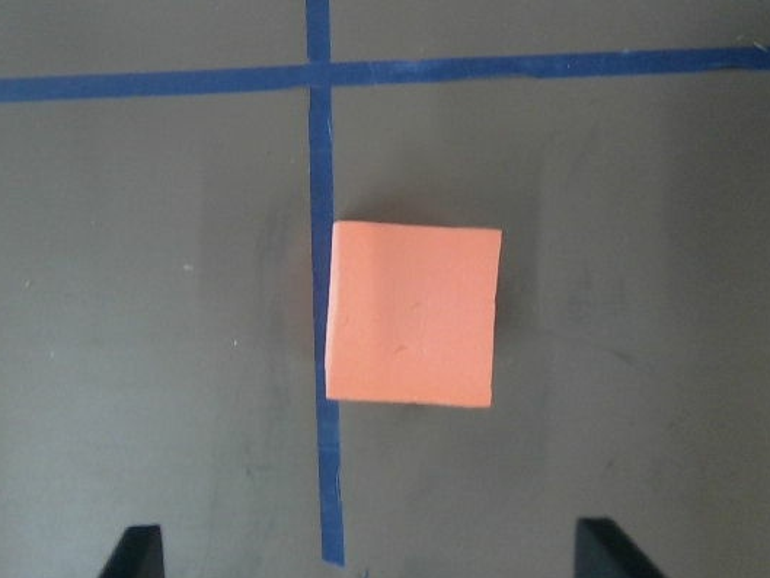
- fingertips to the orange block at [414, 287]: 2.2 centimetres right, 5.2 centimetres up, 8.2 centimetres forward
